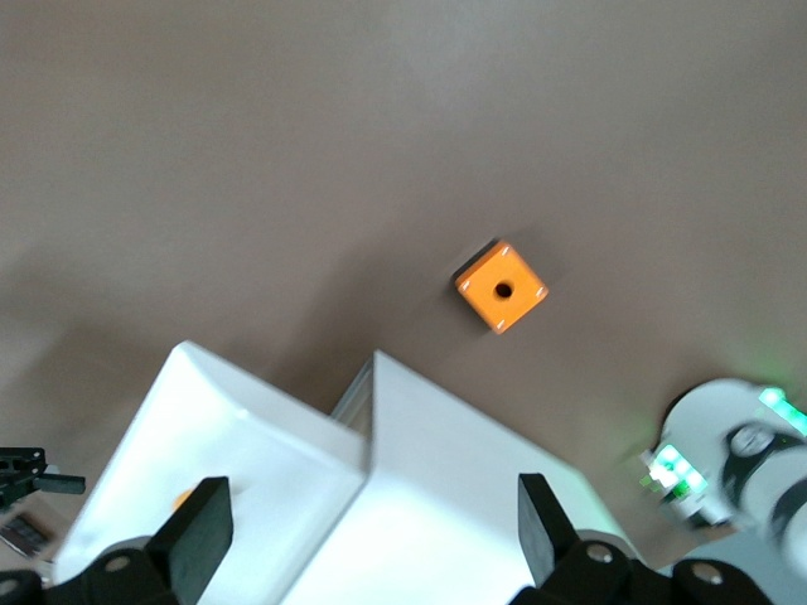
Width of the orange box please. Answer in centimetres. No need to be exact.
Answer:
8 cm
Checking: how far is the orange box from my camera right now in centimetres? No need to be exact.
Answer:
56 cm
